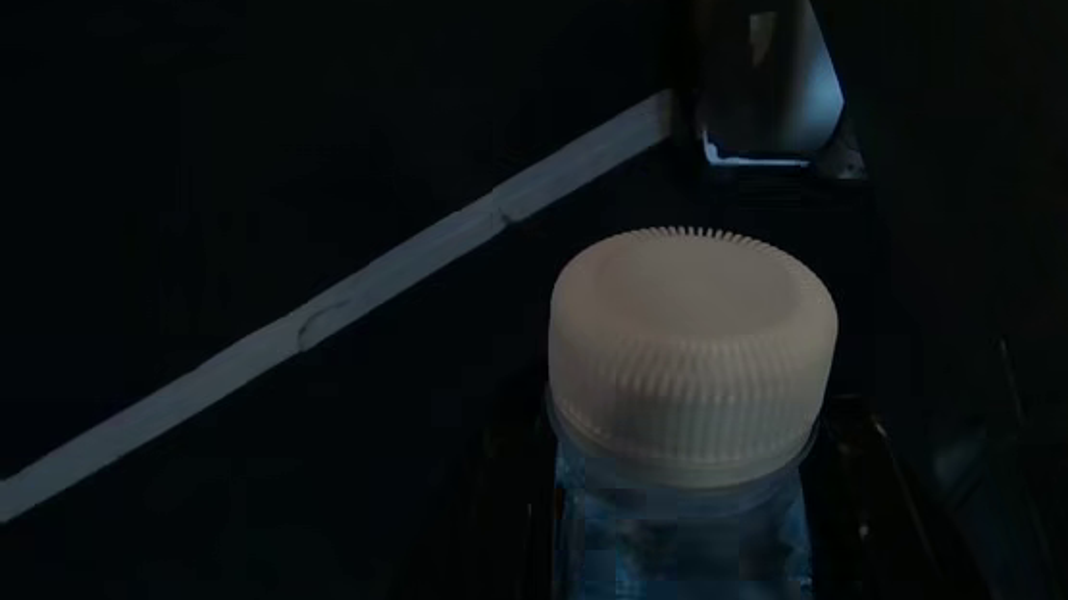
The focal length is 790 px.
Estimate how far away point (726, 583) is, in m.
0.076
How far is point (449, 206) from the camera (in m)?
0.512
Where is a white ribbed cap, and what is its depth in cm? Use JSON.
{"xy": [695, 354], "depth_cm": 6.6}
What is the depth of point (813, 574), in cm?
7.9
